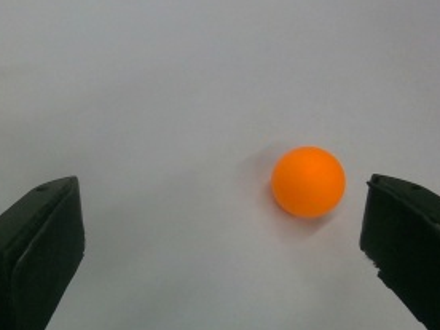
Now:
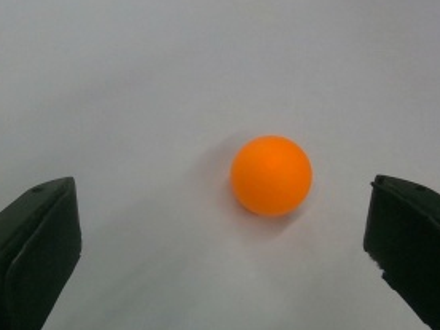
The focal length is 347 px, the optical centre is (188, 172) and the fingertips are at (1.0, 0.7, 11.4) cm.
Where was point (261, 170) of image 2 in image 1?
[301, 176]
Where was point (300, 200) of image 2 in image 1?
[334, 204]
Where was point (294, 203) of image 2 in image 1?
[328, 206]
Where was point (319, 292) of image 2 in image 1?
[347, 288]
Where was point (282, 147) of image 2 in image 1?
[320, 157]
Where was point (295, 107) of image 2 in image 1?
[328, 122]
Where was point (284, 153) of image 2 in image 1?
[321, 163]
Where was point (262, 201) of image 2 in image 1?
[300, 203]
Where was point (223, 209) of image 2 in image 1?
[262, 210]
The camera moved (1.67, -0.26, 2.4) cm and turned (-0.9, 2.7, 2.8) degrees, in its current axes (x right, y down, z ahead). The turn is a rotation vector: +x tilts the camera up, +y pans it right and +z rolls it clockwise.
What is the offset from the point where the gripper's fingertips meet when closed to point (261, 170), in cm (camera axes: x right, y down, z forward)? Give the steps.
Same point in image 1: (301, 176)
Lens distortion: small
With the camera's turn undone = (301, 176) rotated by (0.9, -2.7, -2.8) degrees = (283, 165)
Disparity in x = 283 − 261 = 22 px
Pixels from centre = 283 − 188 = 95 px
Depth = (focal length × move right − pixels from centre × move ahead) ÷ disparity = (347 × 1.67 − 95 × 2.4) ÷ 22 = (579.49 − 228) ÷ 22 = 351.49 ÷ 22 = 16.0 cm
Right of the camera = (x − centre x) × depth ÷ focal length = (261 − 188) × 16.0 ÷ 347 = 3.4 cm
Down from the camera = (y − centre y) × depth ÷ focal length = (170 − 172) × 16.0 ÷ 347 = -0.1 cm
From the fingertips = (right, down, depth) − fingertips = (3.4, -0.1, 16.0) − (1.0, 0.7, 11.4) = (2.4, -0.8, 4.6) cm
Would the fingertips close on that exact spot? no
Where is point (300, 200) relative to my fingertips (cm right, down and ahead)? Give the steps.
Same point in image 1: (334, 204)
Lens distortion: small
With the camera's turn undone = (334, 204) rotated by (0.9, -2.7, -2.8) degrees = (316, 191)
Disparity in x = 316 − 300 = 16 px
Pixels from centre = 316 − 188 = 128 px
Depth = (focal length × move right − pixels from centre × move ahead) ÷ disparity = (347 × 1.67 − 128 × 2.4) ÷ 16 = (579.49 − 307.2) ÷ 16 = 272.29 ÷ 16 = 17.0 cm
Right of the camera = (x − centre x) × depth ÷ focal length = (300 − 188) × 17.0 ÷ 347 = 5.5 cm
Down from the camera = (y − centre y) × depth ÷ focal length = (200 − 172) × 17.0 ÷ 347 = 1.4 cm
From the fingertips = (right, down, depth) − fingertips = (5.5, 1.4, 17.0) − (1.0, 0.7, 11.4) = (4.5, 0.7, 5.6) cm
Would the fingertips close on that exact spot? no
